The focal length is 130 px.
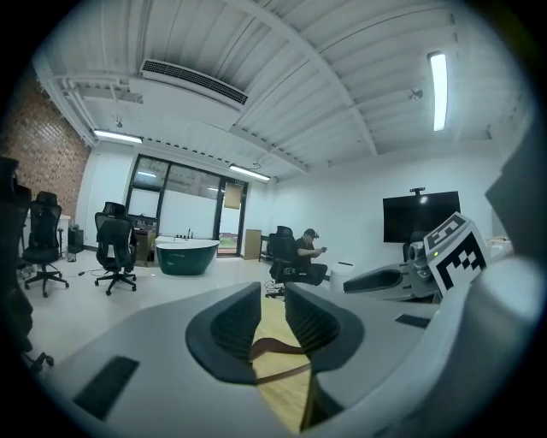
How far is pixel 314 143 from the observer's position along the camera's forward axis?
5084mm

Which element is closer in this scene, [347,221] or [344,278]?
[344,278]

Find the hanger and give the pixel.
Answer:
(270, 346)

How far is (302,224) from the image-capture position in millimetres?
7098

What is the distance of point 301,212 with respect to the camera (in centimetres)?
727.8

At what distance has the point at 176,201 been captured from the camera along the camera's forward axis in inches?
239.59

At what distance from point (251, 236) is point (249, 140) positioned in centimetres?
555.8

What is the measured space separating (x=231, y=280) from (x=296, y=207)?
511.3 centimetres

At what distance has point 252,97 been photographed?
3.070 meters

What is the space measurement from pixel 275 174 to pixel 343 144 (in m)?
4.728

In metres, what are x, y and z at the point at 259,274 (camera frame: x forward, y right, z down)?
(5.494, -0.739, 2.833)

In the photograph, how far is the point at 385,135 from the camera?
3.689 metres

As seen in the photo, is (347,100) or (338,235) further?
(338,235)

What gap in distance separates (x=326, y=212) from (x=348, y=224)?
121.0 centimetres

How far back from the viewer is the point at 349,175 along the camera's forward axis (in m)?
5.499

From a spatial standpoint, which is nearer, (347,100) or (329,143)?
(347,100)

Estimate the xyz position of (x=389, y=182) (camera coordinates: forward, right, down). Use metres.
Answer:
(4.229, 4.600, -1.164)

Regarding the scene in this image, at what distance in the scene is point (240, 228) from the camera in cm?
843.2
